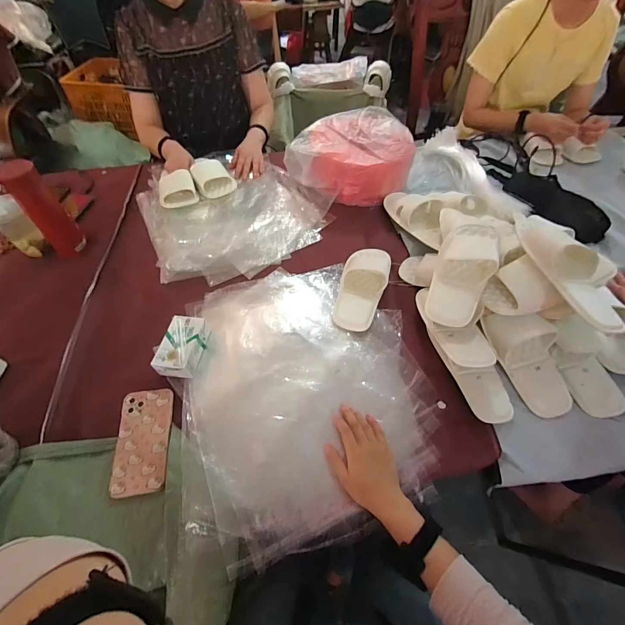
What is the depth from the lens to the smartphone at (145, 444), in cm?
54.7
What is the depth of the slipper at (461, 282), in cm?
62.9
